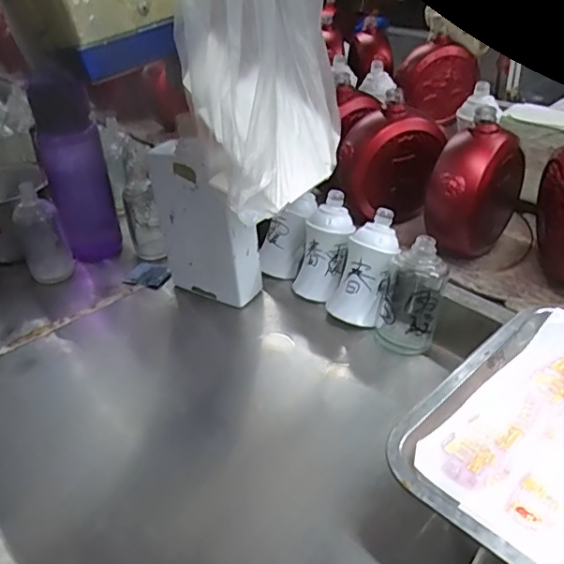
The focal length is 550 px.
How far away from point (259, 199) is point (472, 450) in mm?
248

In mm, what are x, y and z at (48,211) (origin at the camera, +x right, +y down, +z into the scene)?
(-279, -85, 662)

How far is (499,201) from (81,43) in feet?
1.469

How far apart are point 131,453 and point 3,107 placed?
28.10 inches

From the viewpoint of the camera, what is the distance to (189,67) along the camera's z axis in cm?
46.0

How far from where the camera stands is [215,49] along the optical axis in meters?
0.449

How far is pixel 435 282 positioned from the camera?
0.532m

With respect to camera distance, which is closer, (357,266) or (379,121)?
(357,266)

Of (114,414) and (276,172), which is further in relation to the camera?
(114,414)

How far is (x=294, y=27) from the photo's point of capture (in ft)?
1.465

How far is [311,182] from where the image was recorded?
0.519m

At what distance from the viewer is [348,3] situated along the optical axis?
2.108 metres

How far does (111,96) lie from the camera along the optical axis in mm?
991

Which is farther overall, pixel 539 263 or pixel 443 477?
pixel 539 263

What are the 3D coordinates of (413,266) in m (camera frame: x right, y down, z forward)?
(0.128, -0.015, 0.537)

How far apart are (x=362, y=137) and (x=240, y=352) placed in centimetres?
29.9

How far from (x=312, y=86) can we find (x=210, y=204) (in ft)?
0.514

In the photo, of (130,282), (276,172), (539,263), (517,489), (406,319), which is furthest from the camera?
(130,282)

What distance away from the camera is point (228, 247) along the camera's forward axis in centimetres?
59.0

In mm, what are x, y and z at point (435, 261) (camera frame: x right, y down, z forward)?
(148, -19, 535)

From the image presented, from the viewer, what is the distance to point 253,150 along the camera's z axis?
0.432 meters

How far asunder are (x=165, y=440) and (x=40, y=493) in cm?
15.1

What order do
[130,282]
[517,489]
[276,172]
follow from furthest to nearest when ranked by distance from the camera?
[130,282]
[276,172]
[517,489]
